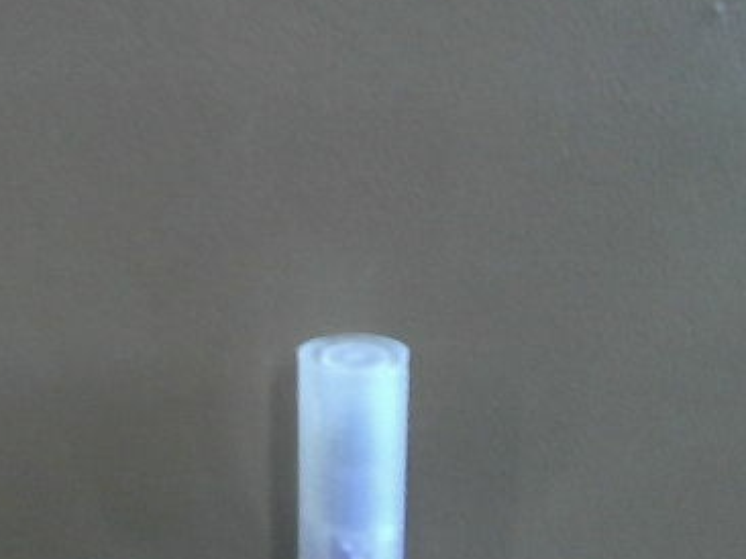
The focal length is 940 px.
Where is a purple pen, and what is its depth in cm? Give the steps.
Pixel: (353, 378)
Edge pixels: (300, 527), (402, 527)
Apparent span = 402 - 300 = 102 px
Real span ≈ 1.5 cm
Distance from the camera = focal length * real span / apparent span = 940 * 1.5 / 102 = 13.8 cm
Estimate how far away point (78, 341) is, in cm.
14.5
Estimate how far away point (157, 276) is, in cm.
14.4
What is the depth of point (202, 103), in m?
0.14
